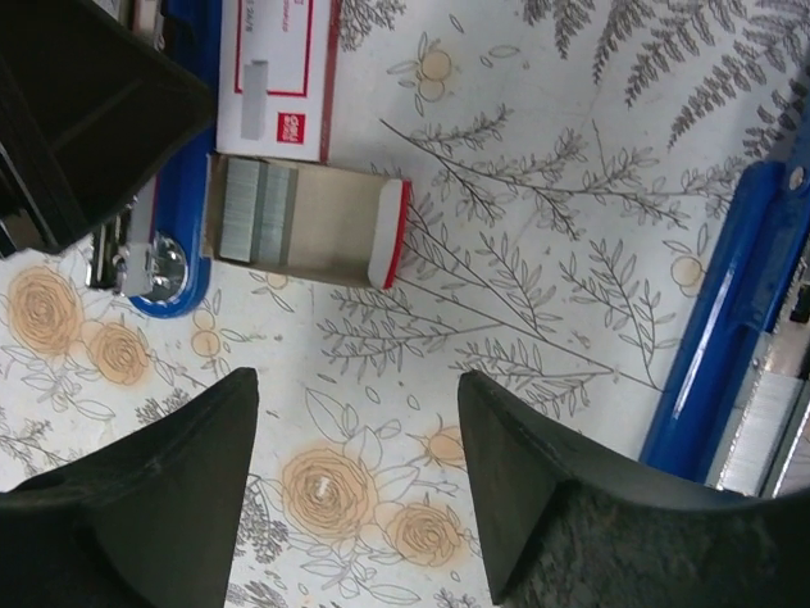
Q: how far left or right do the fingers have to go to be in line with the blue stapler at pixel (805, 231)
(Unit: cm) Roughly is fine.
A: 12 centimetres to the right
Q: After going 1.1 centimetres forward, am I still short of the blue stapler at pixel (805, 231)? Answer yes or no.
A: yes
